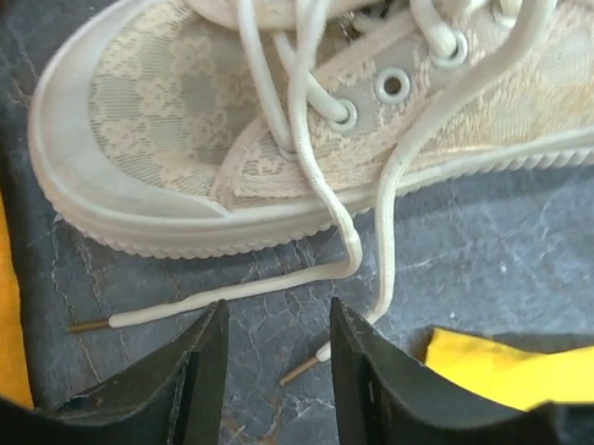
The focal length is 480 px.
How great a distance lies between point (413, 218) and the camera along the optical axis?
0.610 ft

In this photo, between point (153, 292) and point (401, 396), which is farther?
point (153, 292)

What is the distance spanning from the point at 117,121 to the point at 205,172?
33mm

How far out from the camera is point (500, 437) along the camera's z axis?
0.132 feet

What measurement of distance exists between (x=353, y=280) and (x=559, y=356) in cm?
7.5

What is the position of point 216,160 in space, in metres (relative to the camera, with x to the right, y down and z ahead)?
(-0.026, -0.020, 0.154)

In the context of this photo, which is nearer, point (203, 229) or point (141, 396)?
point (141, 396)

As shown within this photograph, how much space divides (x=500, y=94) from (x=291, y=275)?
0.321 ft

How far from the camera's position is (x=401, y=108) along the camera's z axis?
0.127m

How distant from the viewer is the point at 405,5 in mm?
125

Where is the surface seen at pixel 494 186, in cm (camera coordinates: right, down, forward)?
(7.5, -1.3, 18.4)

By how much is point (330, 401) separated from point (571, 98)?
13.0 centimetres

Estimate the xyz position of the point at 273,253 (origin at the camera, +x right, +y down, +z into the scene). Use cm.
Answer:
(-1.0, 1.3, 19.0)

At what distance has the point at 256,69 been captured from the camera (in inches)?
5.26

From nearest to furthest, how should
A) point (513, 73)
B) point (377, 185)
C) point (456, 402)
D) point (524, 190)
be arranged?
point (456, 402) < point (513, 73) < point (377, 185) < point (524, 190)

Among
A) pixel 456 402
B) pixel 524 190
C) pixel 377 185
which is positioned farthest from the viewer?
pixel 524 190

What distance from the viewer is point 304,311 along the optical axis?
0.187 meters

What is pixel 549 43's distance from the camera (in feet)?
0.371

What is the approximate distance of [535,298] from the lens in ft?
0.587

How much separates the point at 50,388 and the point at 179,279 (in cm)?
7.3

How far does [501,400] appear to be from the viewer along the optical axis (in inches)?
6.25

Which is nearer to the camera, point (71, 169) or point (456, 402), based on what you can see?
point (456, 402)

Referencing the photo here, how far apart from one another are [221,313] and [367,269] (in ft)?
0.236
